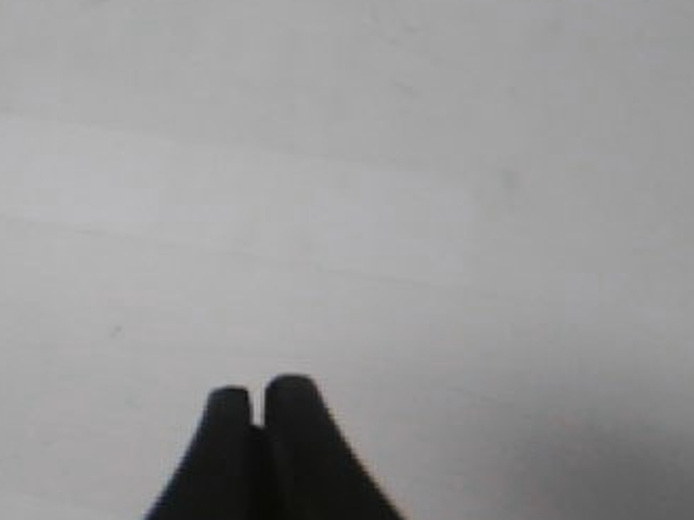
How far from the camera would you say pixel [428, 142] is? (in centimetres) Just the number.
29.4

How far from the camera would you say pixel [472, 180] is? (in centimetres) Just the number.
29.3

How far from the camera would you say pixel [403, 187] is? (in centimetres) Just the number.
29.3

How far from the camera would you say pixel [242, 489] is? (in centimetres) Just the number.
9.0

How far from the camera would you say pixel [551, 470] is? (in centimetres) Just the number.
28.5

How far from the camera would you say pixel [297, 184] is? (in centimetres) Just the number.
29.3

